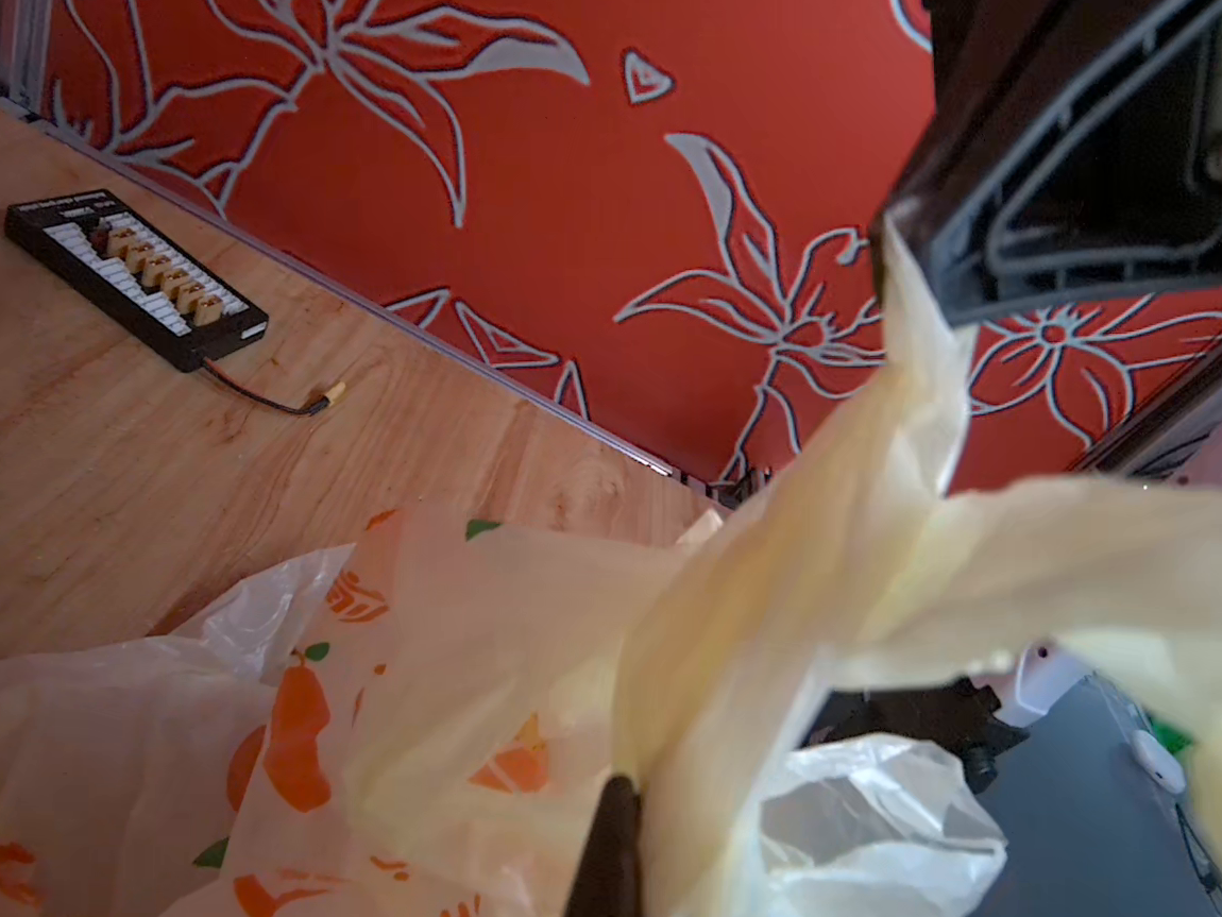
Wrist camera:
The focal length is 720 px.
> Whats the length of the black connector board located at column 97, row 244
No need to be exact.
15 centimetres
